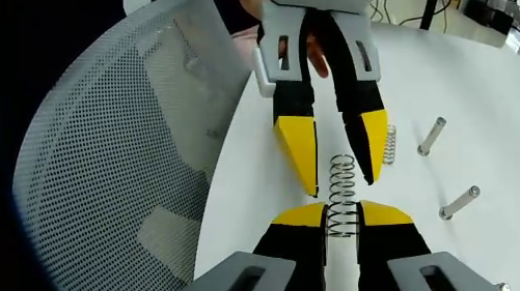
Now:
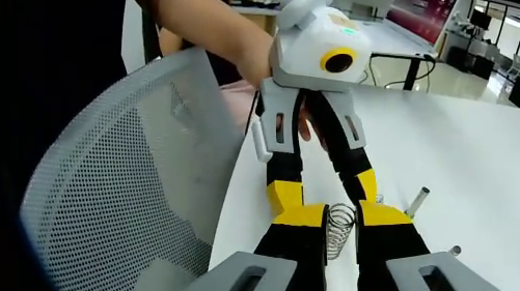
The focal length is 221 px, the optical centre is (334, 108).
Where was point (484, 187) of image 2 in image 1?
[503, 131]
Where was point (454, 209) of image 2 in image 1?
[472, 149]
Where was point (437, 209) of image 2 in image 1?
[454, 145]
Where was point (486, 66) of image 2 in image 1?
[505, 21]
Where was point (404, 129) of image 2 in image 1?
[420, 65]
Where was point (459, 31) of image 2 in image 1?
out of view
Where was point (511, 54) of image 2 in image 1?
out of view
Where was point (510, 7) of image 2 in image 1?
out of view
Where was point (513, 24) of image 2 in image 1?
out of view
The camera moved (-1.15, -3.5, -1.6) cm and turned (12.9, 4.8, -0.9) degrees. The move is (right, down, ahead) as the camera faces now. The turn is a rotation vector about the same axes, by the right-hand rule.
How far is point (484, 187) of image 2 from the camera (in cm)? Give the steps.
In image 1: (503, 131)
Lens distortion: too large to triangulate
Estimated depth ≈ 32.7 cm
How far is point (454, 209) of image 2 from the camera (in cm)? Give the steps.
In image 1: (472, 149)
Lens distortion: too large to triangulate
Estimated depth ≈ 28.2 cm
